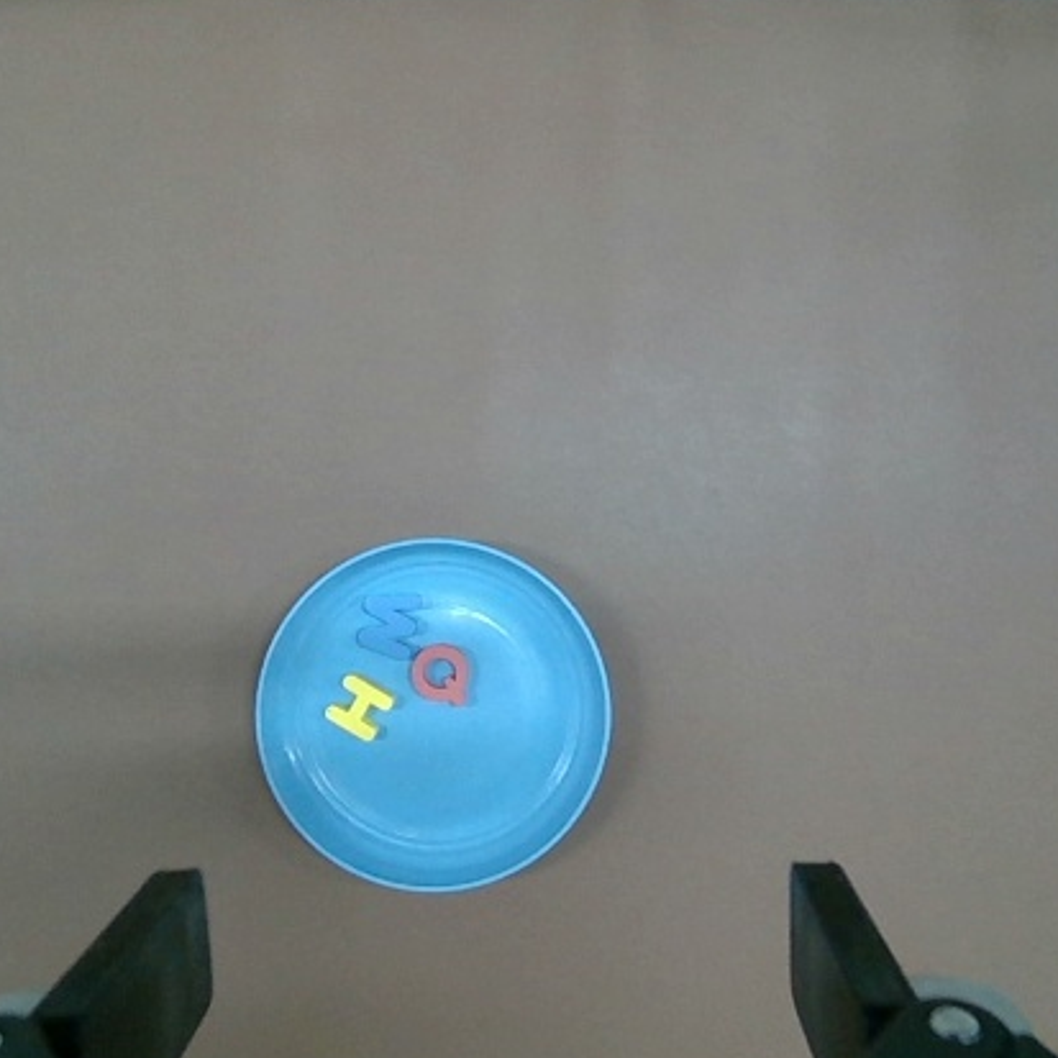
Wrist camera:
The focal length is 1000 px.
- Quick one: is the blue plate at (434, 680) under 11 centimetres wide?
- No
